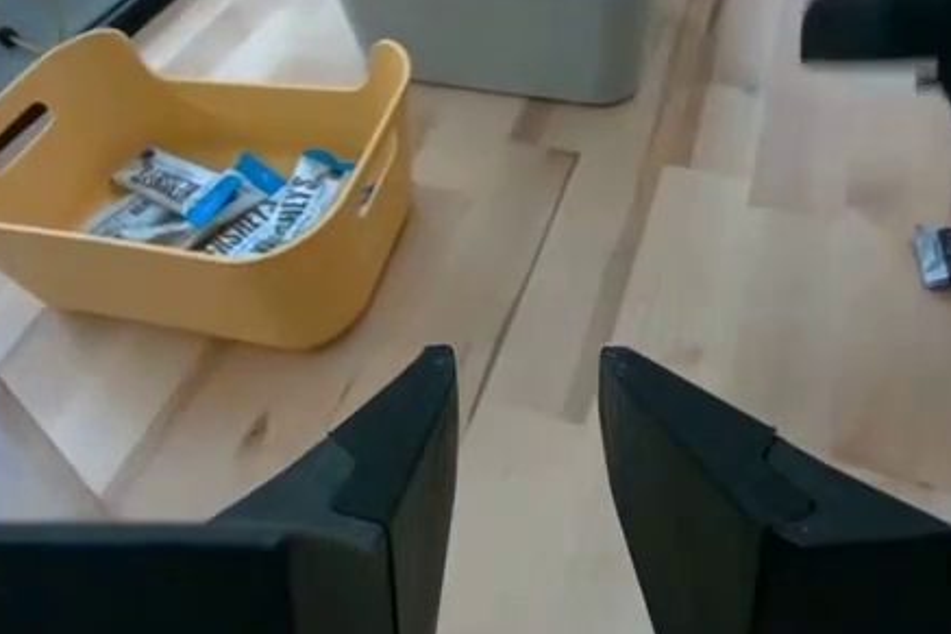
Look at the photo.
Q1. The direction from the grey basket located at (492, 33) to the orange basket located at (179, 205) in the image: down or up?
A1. down

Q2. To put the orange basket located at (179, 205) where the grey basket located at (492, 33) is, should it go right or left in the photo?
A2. right

